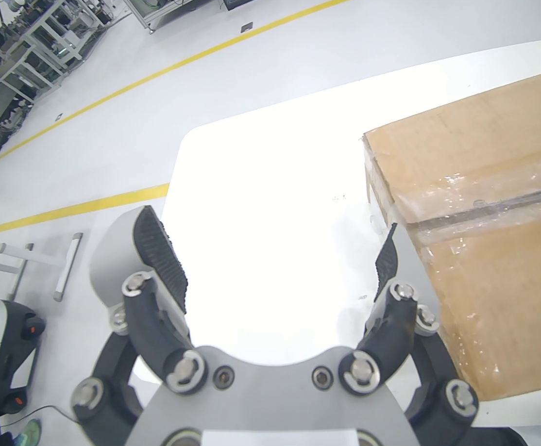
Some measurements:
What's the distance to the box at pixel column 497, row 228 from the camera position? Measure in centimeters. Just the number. 16.8
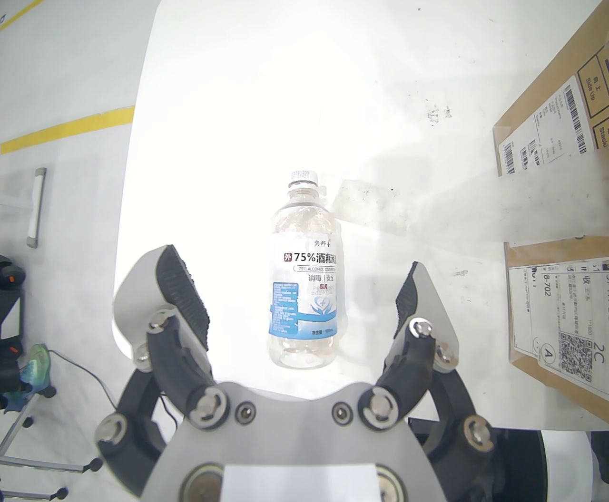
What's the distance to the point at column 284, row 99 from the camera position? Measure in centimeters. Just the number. 27.0
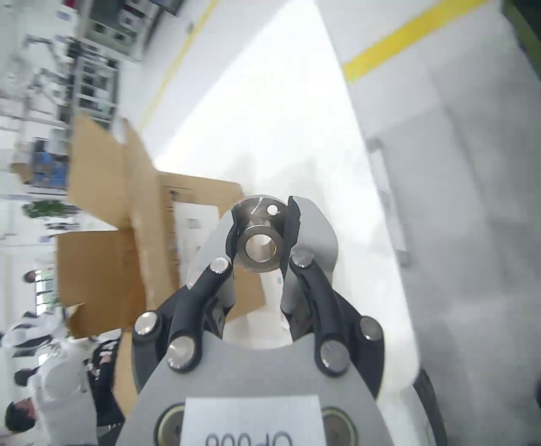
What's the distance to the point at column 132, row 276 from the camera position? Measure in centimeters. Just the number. 48.1
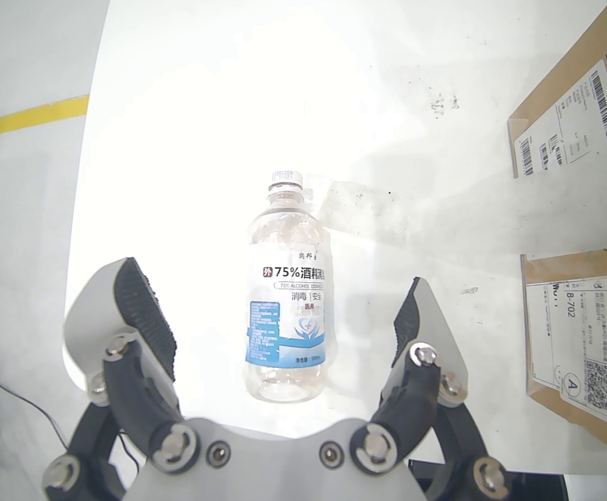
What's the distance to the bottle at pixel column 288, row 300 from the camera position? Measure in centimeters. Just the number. 18.7
